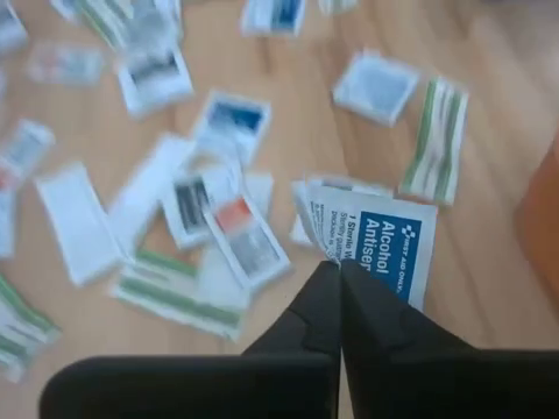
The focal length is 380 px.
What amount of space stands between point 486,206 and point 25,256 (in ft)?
0.979

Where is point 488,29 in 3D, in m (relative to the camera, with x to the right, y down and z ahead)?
(0.157, -0.135, 0.272)

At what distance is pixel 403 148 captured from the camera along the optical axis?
245 mm

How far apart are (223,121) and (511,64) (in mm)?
210

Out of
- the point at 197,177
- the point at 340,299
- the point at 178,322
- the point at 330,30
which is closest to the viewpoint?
the point at 340,299

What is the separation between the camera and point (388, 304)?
0.244 ft

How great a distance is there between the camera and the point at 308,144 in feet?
0.845

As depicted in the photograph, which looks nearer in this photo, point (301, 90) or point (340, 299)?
point (340, 299)

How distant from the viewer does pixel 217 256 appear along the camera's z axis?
0.233 meters

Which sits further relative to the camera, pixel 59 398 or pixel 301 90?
pixel 301 90

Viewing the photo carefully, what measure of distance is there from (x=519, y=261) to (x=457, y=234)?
0.121 ft

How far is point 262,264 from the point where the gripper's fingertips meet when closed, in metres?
0.119

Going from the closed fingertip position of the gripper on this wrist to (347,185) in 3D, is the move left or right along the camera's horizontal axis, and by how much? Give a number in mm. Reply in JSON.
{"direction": "right", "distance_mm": 27}

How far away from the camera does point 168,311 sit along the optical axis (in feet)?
0.743

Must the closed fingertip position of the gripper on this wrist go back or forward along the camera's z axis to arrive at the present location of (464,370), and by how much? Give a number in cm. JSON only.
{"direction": "back", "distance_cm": 7.0}

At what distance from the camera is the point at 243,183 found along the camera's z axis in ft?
0.826

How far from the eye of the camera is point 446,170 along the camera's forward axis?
231 mm

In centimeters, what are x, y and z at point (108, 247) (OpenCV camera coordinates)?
(-11.0, 2.4, 25.0)

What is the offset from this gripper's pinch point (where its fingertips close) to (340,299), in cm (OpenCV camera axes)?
(-0.4, 0.0, -2.9)

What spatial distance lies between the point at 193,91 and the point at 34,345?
0.198 metres

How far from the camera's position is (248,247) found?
229 millimetres

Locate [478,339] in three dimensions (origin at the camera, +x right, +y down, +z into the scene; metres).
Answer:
(0.107, 0.070, 0.195)

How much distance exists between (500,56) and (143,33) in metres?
0.280

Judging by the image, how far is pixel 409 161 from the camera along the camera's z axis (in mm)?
241

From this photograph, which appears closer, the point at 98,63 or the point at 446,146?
the point at 446,146

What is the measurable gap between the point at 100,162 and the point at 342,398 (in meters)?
0.225

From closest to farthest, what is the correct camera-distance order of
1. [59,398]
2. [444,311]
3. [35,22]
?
1. [59,398]
2. [444,311]
3. [35,22]
